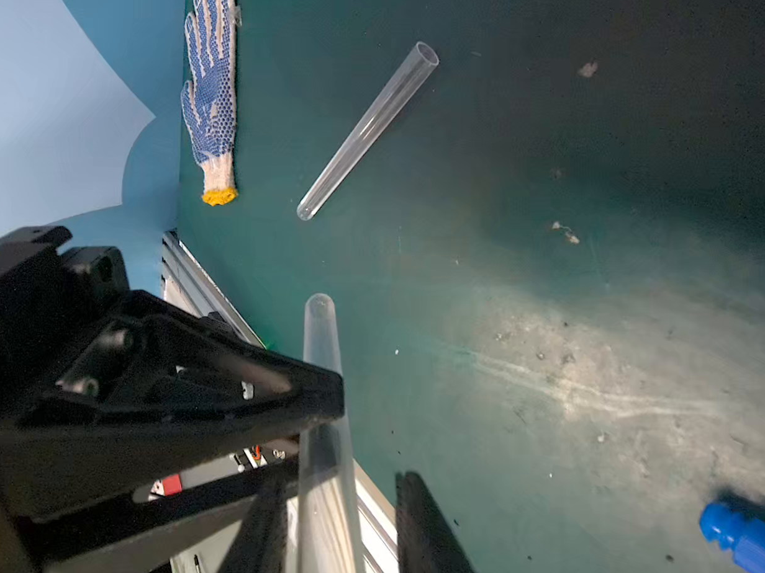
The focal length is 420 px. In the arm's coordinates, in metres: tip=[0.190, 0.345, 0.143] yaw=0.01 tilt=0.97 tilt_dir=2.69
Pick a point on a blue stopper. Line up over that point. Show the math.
Blue stopper: at (764, 550)
Going straight down, the gripper lands at: (586, 380)
Error right in the image ≈ 0.056 m
Error up in the image ≈ -0.033 m
Image right, in the arm's axes = (cos(yaw), sin(yaw)) = (cos(0.01), sin(0.01)) = (1.000, 0.010)
Image up, in the arm's axes = (-sin(yaw), cos(yaw)) = (-0.010, 1.000)
Move = error right × image right + error up × image up = 0.056 × (1.000, 0.010) + (-0.033) × (-0.010, 1.000) = (0.056, -0.032) m
Goal = tip + move = (0.190, 0.345) + (0.056, -0.032) = (0.246, 0.313) m
Distance to move = √(0.056² + (-0.032)²) = 0.064 m
Lined up before moving (within 0.02 m)? 0.064 ≥ 0.02, so no
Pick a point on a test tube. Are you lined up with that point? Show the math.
Test tube: at (420, 62)
Going straight down, the gripper lands at: (586, 380)
Error right in the image ≈ -0.088 m
Error up in the image ≈ 0.142 m
Image right, in the arm's axes = (cos(yaw), sin(yaw)) = (cos(0.01), sin(0.01)) = (1.000, 0.010)
Image up, in the arm's axes = (-sin(yaw), cos(yaw)) = (-0.010, 1.000)
Move = error right × image right + error up × image up = -0.088 × (1.000, 0.010) + 0.142 × (-0.010, 1.000) = (-0.089, 0.141) m
Goal = tip + move = (0.190, 0.345) + (-0.089, 0.141) = (0.101, 0.486) m
Distance to move = √((-0.089)² + 0.141²) = 0.167 m
Lined up (within 0.02 m)? 0.167 ≥ 0.02, so no
